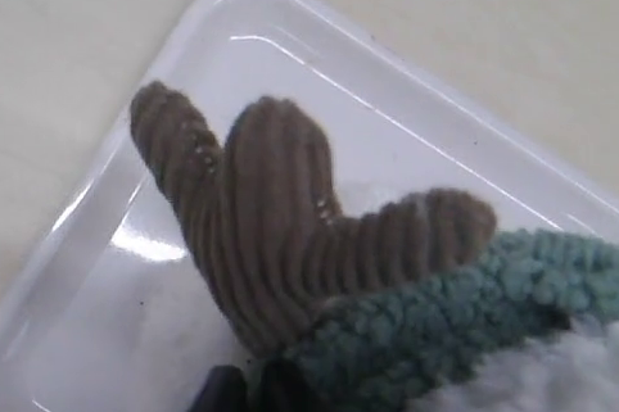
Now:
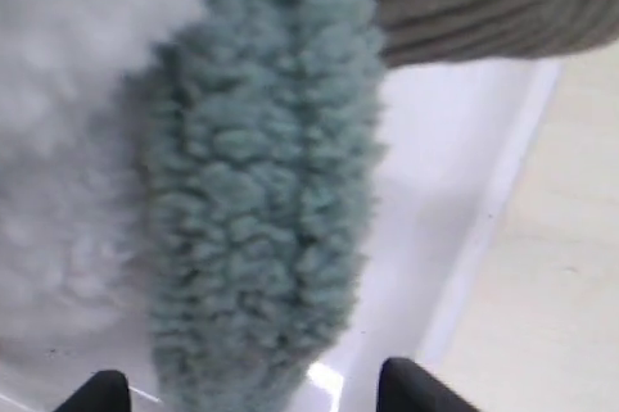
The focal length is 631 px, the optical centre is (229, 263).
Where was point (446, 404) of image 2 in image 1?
on the gripper
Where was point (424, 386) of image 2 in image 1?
on the gripper
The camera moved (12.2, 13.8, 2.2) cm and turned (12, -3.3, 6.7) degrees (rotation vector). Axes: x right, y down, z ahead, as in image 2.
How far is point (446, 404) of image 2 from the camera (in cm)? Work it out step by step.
In image 1: it moves with the camera, so can't triangulate
Estimated depth ~ 9.6 cm
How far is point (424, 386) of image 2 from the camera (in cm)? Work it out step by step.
In image 1: it moves with the camera, so can't triangulate
Estimated depth ~ 10.2 cm
